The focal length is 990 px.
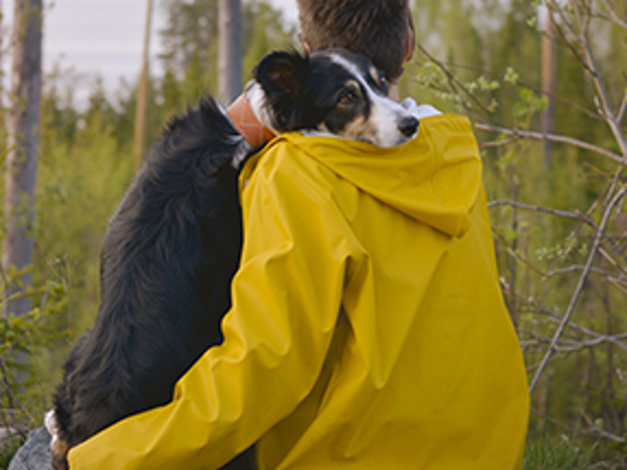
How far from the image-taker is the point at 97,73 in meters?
28.0

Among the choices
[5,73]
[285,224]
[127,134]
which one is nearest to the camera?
[285,224]

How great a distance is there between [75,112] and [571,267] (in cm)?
2721

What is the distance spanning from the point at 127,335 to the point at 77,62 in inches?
973

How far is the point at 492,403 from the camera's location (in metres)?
2.42

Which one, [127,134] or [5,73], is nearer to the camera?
[5,73]

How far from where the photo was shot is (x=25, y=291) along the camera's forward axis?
4.25 meters

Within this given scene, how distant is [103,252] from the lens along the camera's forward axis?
2462mm

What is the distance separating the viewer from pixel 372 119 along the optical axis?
2.23m

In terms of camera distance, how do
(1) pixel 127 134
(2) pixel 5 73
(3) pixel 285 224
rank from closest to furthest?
(3) pixel 285 224, (2) pixel 5 73, (1) pixel 127 134

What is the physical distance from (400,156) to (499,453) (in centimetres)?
78

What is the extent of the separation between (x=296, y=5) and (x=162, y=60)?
29722mm

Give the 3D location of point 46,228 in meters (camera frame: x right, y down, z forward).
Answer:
(-4.69, -0.14, 17.66)

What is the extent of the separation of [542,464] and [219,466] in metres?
2.13

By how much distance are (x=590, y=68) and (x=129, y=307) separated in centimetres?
256

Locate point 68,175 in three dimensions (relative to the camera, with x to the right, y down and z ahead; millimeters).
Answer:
(-4345, -1070, 17724)

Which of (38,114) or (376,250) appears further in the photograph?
(38,114)

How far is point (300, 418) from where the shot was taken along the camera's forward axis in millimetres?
2382

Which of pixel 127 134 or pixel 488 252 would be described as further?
pixel 127 134

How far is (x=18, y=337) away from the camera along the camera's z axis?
173 inches

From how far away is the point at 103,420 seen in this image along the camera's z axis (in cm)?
241

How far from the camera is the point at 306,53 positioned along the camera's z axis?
2409 mm

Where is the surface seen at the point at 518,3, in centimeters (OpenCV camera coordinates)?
(100, -113, 472)
